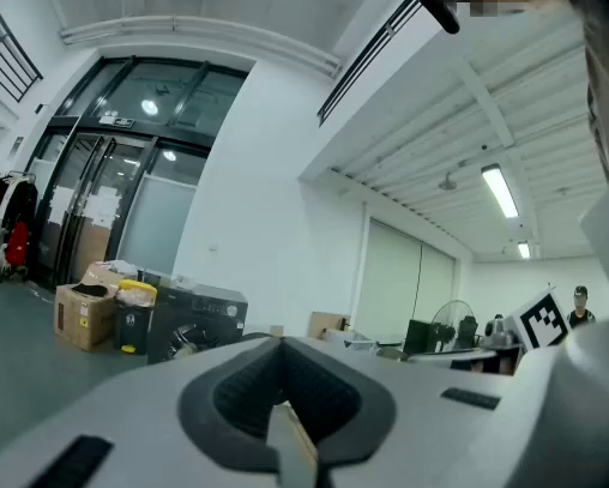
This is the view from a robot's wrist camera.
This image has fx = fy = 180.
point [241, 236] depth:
2.0 m
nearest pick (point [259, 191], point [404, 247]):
point [259, 191]
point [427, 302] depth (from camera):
3.5 m
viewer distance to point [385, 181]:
2.5 m
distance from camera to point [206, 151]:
2.2 m
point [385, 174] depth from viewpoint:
2.4 m
